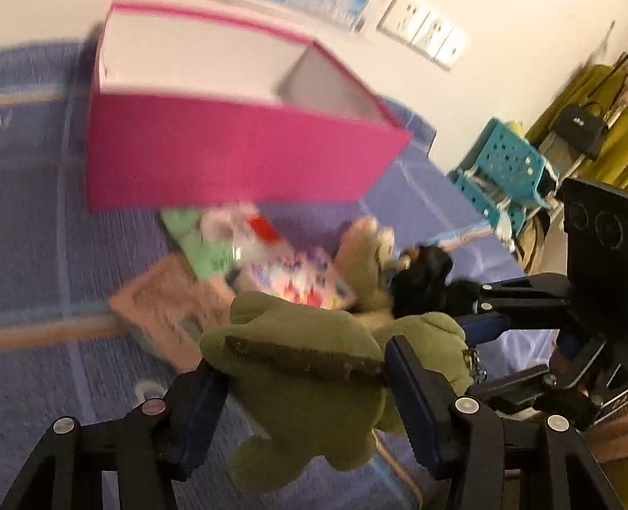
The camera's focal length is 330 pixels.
Between the point at (529,135) and the point at (155,351), the one that lies farther from the camera is the point at (529,135).
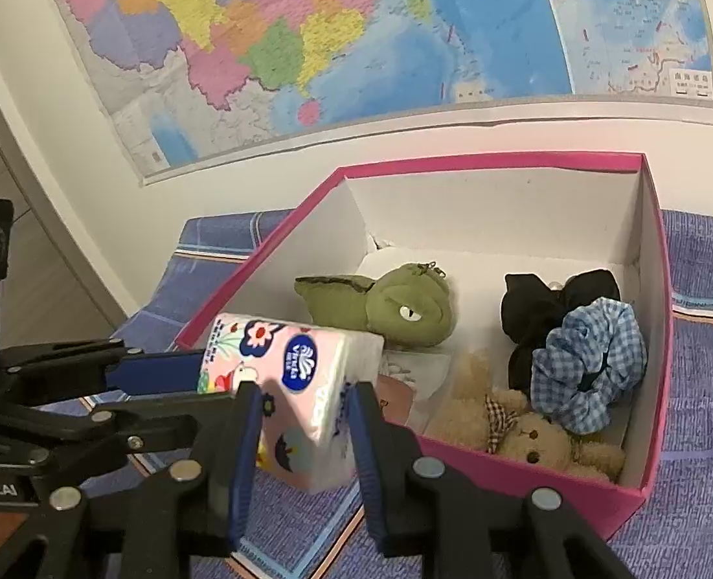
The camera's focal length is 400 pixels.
Between the point at (459,521) and the point at (127,272), the one that lies farther from the camera is the point at (127,272).
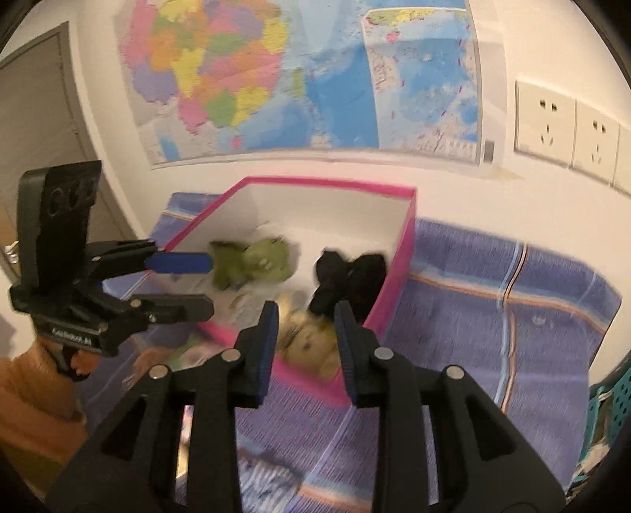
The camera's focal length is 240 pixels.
Between the point at (155,152) and the point at (345,107), the one that lies farther from the camera is the point at (155,152).
